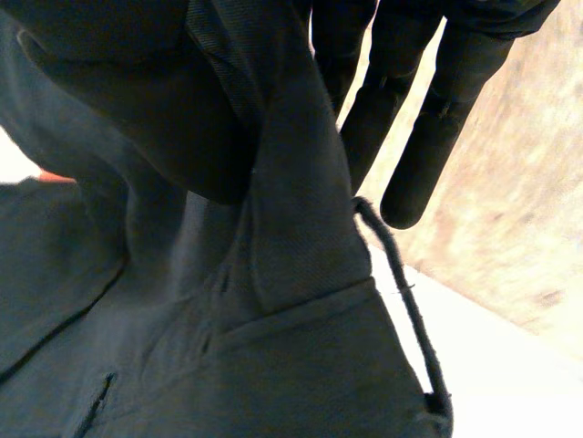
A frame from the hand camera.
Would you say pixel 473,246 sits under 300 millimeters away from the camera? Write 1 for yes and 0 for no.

0

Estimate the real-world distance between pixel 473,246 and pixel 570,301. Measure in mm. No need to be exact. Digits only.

149

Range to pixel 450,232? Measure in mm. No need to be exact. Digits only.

616

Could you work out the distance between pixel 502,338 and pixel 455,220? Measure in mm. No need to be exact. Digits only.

195

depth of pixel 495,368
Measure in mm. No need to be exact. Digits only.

449

